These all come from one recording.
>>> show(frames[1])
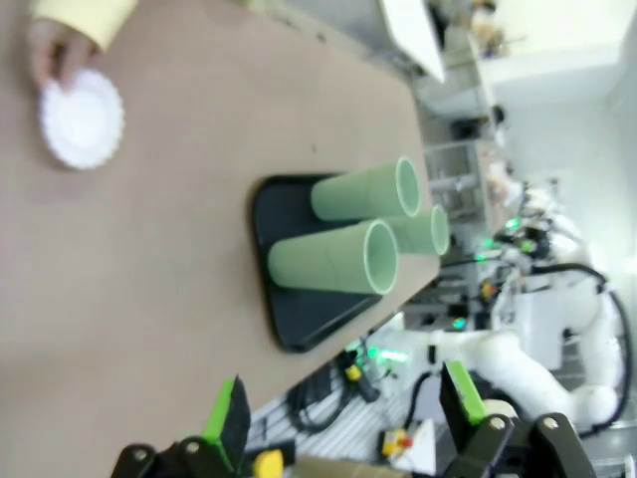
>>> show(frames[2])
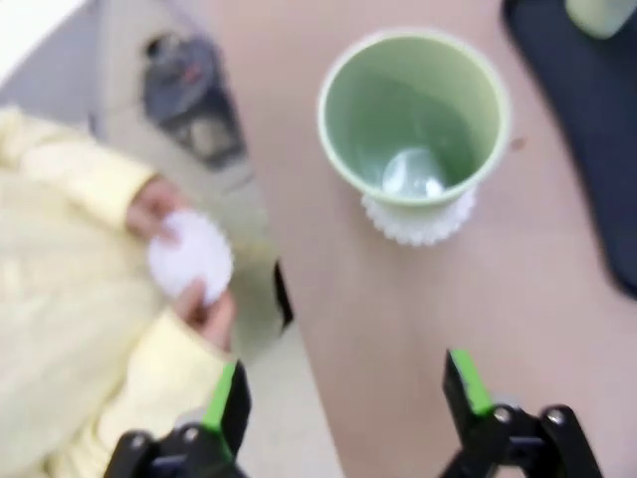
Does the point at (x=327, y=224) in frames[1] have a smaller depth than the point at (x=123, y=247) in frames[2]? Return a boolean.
false

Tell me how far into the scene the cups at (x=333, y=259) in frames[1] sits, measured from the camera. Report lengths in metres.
0.421

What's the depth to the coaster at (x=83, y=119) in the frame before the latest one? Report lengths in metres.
0.284

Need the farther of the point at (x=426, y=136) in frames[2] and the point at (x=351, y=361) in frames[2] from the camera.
point at (x=351, y=361) in frames[2]

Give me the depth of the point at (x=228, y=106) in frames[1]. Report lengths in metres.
0.456

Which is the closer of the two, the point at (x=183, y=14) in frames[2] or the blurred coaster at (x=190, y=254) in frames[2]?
blurred coaster at (x=190, y=254) in frames[2]

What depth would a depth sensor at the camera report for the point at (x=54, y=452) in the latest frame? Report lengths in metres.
0.232

